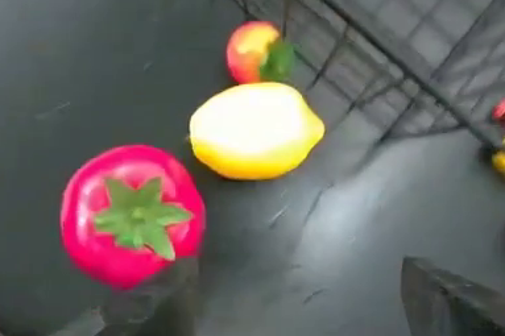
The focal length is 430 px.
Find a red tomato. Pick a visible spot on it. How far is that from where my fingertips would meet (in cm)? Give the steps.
Where the fingertips would meet: at (303, 273), depth ≈ 11.0 cm
Red tomato: at (131, 212), depth ≈ 18.8 cm
Ahead = object depth - fingertip depth = 18.8 - 11.0 = 7.8 cm
Right of the fingertips ≈ -6.9 cm
Down from the fingertips ≈ -1.3 cm
Total distance = sqrt(ahead^2 + right^2 + down^2) = sqrt(7.8^2 + (-6.9)^2 + (-1.3)^2) = 10.5 cm
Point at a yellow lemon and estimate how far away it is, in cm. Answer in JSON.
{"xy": [256, 129], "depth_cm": 21.3}
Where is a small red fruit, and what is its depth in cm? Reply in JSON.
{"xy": [259, 49], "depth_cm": 22.9}
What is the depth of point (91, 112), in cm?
25.0
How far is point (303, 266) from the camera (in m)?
0.258
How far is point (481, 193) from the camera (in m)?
0.271
